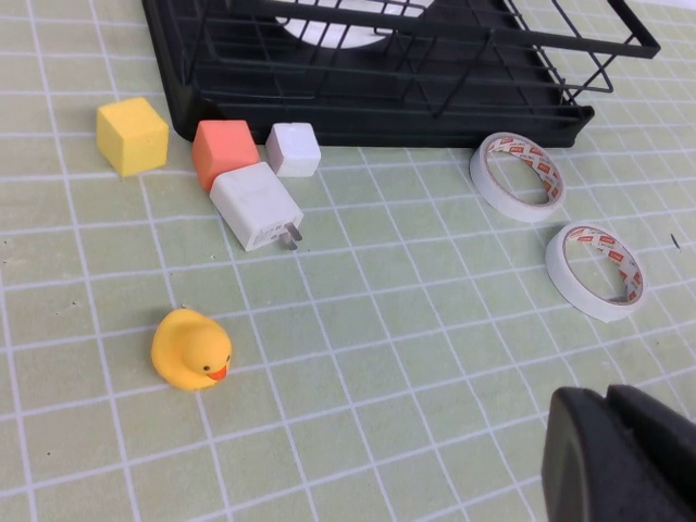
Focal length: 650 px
**Question:** Measure how far the white block seen at (294, 151) and the yellow duck seen at (191, 347) are from each other. I need it in cm.
**Answer:** Roughly 19.4 centimetres

**Question:** How wide does the hand have to open to take the white block seen at (294, 151) in cm?
**Answer:** Roughly 4.2 centimetres

**Question:** which one is more distant the orange block seen at (223, 141) or the yellow duck seen at (191, 347)
**Answer:** The orange block

**Question:** How wide must the gripper open to fit around the yellow duck seen at (191, 347) in cm?
**Answer:** Roughly 4.9 centimetres

